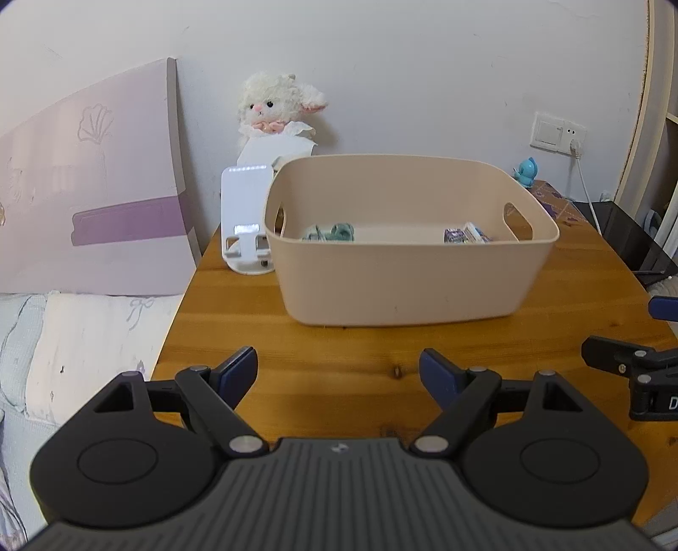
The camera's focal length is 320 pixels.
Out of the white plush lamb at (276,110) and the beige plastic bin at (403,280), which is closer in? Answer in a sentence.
Comparing the white plush lamb at (276,110) with the beige plastic bin at (403,280), the nearer to the camera is the beige plastic bin.
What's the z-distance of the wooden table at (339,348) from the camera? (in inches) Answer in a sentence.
Measured from the camera, the wooden table at (339,348) is 12.4 inches away.
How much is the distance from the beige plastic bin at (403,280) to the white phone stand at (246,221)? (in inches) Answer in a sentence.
The straight-line distance between the beige plastic bin at (403,280) and the white phone stand at (246,221) is 8.1 inches.
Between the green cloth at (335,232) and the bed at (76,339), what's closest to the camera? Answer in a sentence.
Of the green cloth at (335,232) and the bed at (76,339), the lower depth value goes to the green cloth.
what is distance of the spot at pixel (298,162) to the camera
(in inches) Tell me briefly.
The spot at pixel (298,162) sits 15.2 inches from the camera.
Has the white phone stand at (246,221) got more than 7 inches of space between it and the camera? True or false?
true
